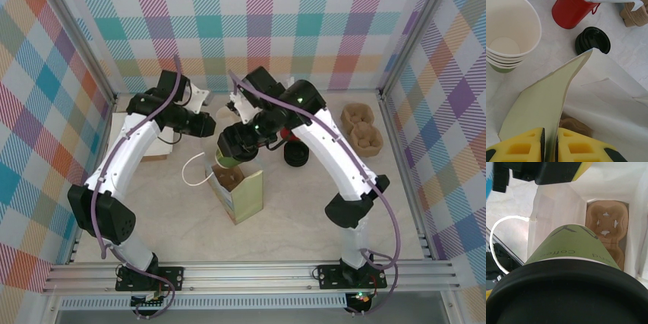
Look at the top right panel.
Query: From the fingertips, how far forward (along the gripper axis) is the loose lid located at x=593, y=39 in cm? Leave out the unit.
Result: 33.3
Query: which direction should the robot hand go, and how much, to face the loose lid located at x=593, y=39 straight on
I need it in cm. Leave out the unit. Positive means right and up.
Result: (12.9, 1.6)
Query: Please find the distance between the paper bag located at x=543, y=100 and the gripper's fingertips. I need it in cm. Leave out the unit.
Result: 4.4
